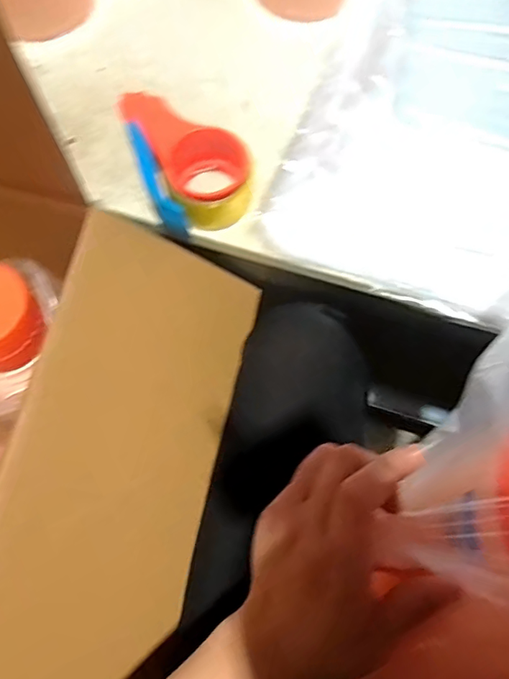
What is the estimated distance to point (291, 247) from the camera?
0.523 m

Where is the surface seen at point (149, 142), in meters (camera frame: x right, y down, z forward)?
(-0.104, -0.195, 0.504)

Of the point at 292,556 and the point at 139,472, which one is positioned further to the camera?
the point at 139,472

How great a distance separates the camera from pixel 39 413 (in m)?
0.492

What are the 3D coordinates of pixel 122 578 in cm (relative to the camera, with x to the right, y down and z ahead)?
(-12.7, 22.9, 48.9)

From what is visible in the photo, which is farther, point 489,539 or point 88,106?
point 88,106

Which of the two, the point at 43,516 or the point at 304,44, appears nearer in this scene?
the point at 43,516

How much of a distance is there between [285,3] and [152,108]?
25.9 centimetres

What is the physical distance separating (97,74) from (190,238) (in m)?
0.240

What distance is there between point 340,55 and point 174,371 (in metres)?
0.413

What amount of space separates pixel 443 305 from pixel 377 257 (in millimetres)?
81

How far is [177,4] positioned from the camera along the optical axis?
636 mm

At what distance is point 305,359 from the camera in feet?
1.558

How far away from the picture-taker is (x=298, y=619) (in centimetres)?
26.3

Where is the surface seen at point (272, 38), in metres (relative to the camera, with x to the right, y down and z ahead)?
(0.021, -0.366, 0.619)

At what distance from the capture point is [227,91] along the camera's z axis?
0.607 meters

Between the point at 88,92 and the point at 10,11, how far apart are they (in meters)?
0.163

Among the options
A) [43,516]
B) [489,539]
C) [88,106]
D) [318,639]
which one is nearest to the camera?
[489,539]

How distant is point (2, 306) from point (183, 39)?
1.297 feet

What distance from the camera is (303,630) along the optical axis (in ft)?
0.861

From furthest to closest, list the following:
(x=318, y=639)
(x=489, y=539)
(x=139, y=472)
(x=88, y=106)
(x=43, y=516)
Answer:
(x=88, y=106)
(x=139, y=472)
(x=43, y=516)
(x=318, y=639)
(x=489, y=539)

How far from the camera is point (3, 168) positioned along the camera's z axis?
0.541 metres

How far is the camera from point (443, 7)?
0.574 metres
